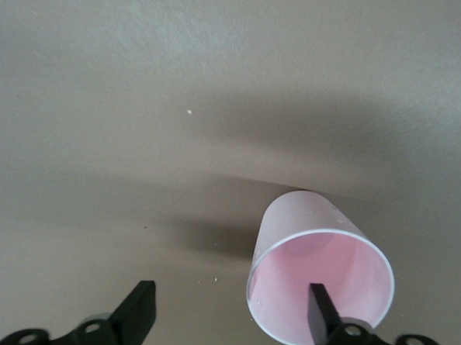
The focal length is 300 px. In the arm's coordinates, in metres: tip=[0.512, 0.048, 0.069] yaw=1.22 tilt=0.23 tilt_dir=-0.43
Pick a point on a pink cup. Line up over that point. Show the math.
Pink cup: at (307, 244)
Spot straight below the gripper: (239, 235)
Error right in the image ~ 0.055 m
Error up in the image ~ -0.008 m
Image right, in the arm's axes = (cos(yaw), sin(yaw)) = (cos(1.22), sin(1.22)) = (0.344, 0.939)
Image up, in the arm's axes = (-sin(yaw), cos(yaw)) = (-0.939, 0.344)
Move = error right * image right + error up * image up = 0.055 * (0.344, 0.939) + (-0.008) * (-0.939, 0.344) = (0.026, 0.049) m
Goal = tip + move = (0.512, 0.048) + (0.026, 0.049) = (0.538, 0.097) m
Distance to move = sqrt(0.026**2 + 0.049**2) = 0.055 m
Already lined up (within 0.02 m)? 0.055 >= 0.02, so no
